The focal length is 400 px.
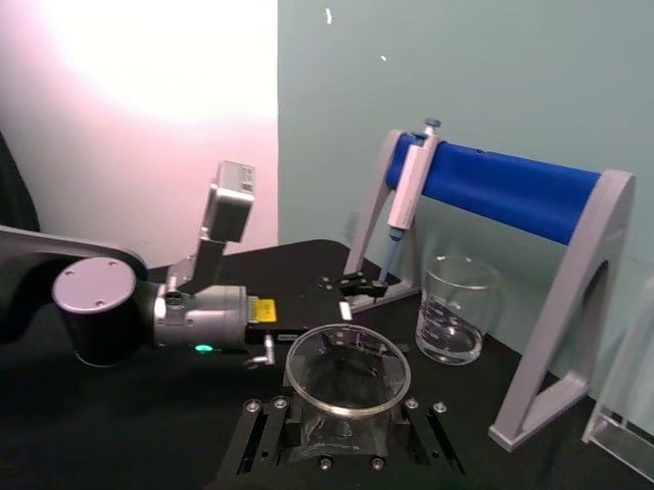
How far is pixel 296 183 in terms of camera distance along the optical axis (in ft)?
3.348

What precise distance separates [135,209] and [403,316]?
0.691 m

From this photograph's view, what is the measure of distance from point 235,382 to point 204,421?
61 millimetres

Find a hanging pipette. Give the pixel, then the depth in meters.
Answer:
[409, 193], 0.491 meters

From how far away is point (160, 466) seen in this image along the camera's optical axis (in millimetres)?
358

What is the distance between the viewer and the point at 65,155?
84.4 cm

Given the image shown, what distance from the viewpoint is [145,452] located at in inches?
14.54

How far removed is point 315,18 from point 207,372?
720 mm

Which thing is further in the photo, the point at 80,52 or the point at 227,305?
the point at 80,52

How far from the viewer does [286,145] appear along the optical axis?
40.47 inches

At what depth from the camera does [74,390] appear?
435 mm

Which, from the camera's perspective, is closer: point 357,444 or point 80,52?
point 357,444

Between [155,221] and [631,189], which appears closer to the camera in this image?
[631,189]

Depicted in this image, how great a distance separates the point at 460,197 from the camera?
0.460 meters

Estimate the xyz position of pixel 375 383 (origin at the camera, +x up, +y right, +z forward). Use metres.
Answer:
(-0.059, 0.022, 0.171)

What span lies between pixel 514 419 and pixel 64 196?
93.7cm

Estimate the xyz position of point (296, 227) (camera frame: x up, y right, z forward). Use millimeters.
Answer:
(48, -73, 1064)

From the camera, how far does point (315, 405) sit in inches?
5.63
